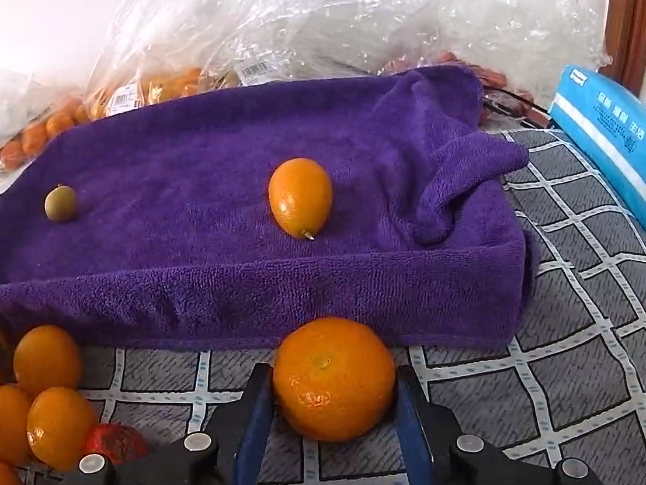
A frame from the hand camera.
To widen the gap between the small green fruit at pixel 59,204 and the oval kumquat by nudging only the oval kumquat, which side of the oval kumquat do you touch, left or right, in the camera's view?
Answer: left
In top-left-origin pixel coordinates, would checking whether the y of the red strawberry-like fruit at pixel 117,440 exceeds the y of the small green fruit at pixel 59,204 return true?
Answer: yes
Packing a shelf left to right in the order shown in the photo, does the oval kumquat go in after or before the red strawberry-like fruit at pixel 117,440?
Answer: after
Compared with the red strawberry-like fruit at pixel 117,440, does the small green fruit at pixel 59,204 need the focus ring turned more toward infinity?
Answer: yes
